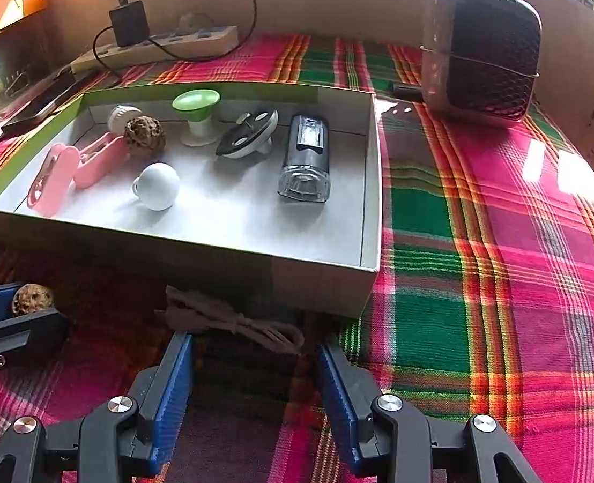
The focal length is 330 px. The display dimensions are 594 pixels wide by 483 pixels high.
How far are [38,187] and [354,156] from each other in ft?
0.676

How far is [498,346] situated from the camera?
12.7 centimetres

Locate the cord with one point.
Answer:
(237,322)

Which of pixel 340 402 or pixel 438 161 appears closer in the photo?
pixel 340 402

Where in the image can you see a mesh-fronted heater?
(487,54)

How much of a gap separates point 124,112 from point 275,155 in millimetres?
116

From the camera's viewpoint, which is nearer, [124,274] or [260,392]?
[260,392]

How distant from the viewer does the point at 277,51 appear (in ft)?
1.219

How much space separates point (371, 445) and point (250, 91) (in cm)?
21.6

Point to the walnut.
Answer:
(32, 299)

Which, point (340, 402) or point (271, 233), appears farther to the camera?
point (271, 233)

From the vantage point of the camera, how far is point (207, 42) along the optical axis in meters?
0.347

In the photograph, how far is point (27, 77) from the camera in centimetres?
39.0

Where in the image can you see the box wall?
(200, 268)

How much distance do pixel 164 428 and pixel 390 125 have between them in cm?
24.9

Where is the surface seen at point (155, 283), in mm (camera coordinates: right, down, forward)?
(-66, 20, 143)

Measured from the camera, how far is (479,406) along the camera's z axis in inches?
4.31

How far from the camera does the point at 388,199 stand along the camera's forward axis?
0.187 m

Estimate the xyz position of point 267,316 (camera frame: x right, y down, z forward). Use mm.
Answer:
(-12, 31, 133)

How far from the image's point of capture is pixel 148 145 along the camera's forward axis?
19.3cm

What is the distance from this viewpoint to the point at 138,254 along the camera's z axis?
127 mm
